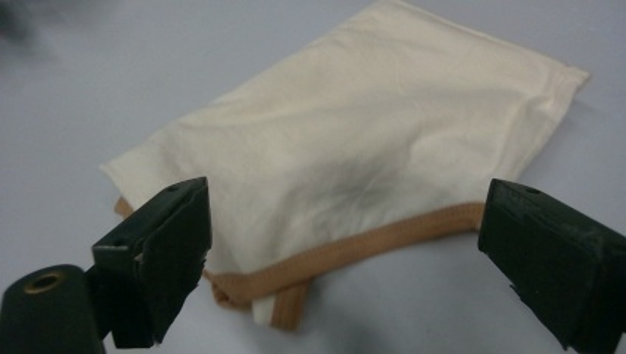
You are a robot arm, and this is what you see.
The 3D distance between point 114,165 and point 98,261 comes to 118 millimeters.
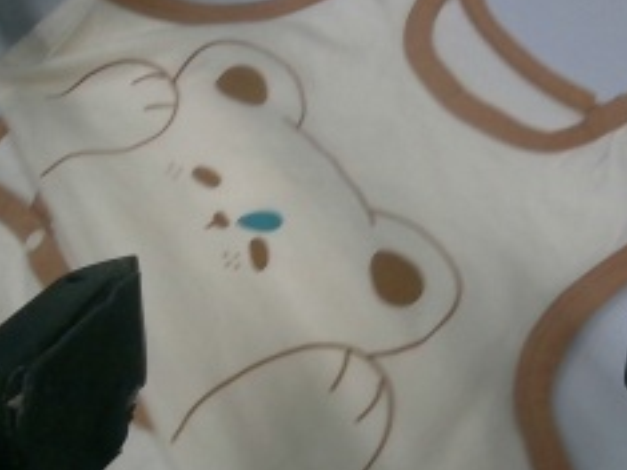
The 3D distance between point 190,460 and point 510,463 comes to 99 millimeters.
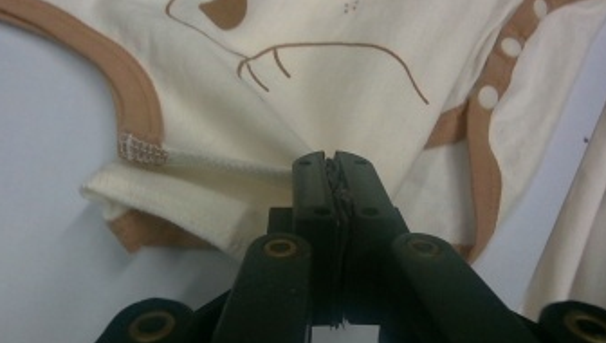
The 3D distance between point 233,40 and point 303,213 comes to 102 millimeters.
